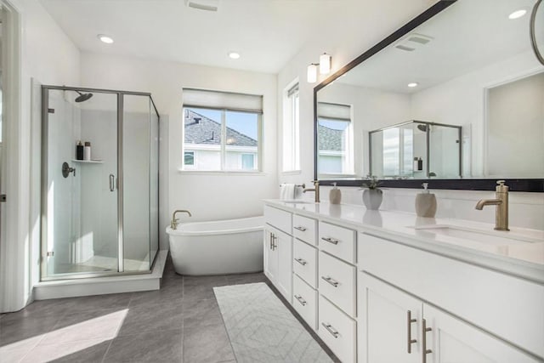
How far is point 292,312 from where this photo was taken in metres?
2.12

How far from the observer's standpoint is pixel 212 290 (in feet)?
8.42

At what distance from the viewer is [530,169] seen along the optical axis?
1055mm

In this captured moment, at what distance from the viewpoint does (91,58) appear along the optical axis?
11.2ft

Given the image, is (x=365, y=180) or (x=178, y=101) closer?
(x=365, y=180)

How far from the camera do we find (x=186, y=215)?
12.1 ft

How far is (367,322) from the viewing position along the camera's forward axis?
1.19m

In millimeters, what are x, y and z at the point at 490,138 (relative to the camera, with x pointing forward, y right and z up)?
(1196, 955, 185)

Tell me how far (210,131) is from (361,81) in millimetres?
2417

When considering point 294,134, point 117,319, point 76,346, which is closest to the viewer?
point 76,346

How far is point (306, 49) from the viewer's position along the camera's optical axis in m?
3.13

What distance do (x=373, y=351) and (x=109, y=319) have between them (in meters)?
1.88

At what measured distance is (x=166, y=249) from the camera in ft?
12.0

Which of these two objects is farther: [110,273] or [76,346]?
[110,273]

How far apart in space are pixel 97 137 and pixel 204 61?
1.68 m

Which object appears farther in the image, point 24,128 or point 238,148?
point 238,148

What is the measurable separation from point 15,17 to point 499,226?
11.2ft

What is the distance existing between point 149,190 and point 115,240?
61 cm

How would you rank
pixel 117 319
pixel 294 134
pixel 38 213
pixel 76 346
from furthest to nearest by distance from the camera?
pixel 294 134
pixel 38 213
pixel 117 319
pixel 76 346

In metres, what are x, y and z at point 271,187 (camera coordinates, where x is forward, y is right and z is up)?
(4.09, -0.01, -0.09)

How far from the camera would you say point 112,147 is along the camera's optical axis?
2836mm

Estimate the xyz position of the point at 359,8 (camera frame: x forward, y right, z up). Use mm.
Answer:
(2137, 685, 1344)

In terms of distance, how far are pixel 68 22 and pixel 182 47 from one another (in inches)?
43.9
